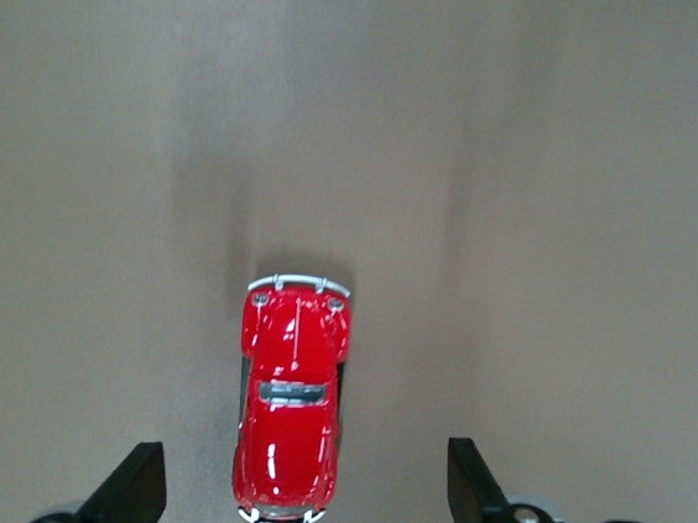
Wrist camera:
Operator: What is the distance between the spot at [311, 202] and the spot at [387, 213], measured point to point? Report lengths in inches. Reply in plain English.
Robot: Straight line: 1.4 inches.
Operator: What is the distance between the spot at [73, 392] and the spot at [191, 46], measured point to point? Report lengths in inches. Reply in plain English.
Robot: Straight line: 6.2 inches.
Operator: What is the distance between the spot at [624, 113] and the spot at [248, 397], measured point to point? Report lengths in inches. Reply in plain English.
Robot: Straight line: 8.3 inches.
Operator: Quick one: depth of the spot at [311, 202]? Report lengths in inches. Reply in plain English.
Robot: About 8.3 inches from the camera.
Operator: Give the depth of the spot at [624, 113] relative to the camera. Report lengths in inches. Reply in plain English.
Robot: It's about 8.8 inches away.
Operator: Give me the range from the camera to the spot at [387, 213]. Report lengths in inches. Reply in plain English.
Robot: Roughly 8.5 inches from the viewpoint.
